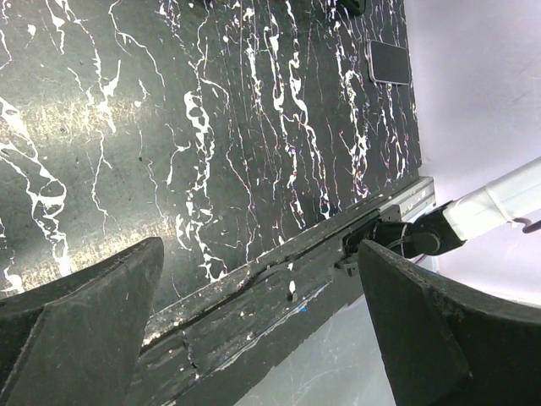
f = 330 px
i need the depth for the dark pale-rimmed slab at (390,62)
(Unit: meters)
approx. 0.635 meters
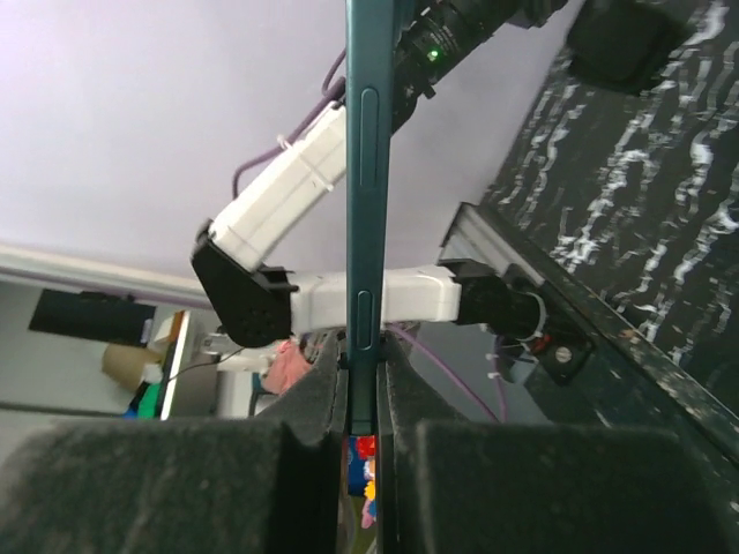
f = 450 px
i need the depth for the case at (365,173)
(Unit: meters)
approx. 0.093 meters
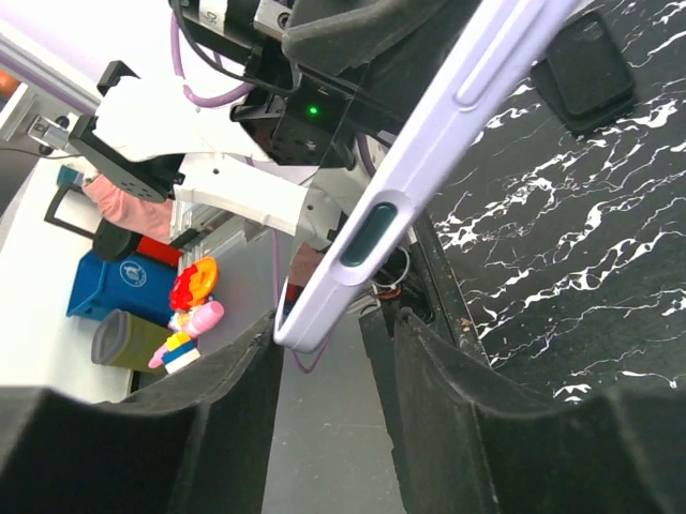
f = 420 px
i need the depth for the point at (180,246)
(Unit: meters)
approx. 1.067 meters
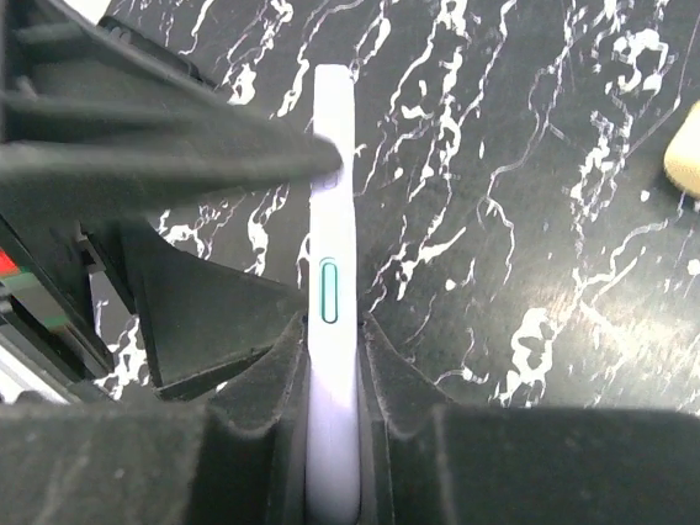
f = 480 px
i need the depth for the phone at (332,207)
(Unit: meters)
approx. 0.131 meters
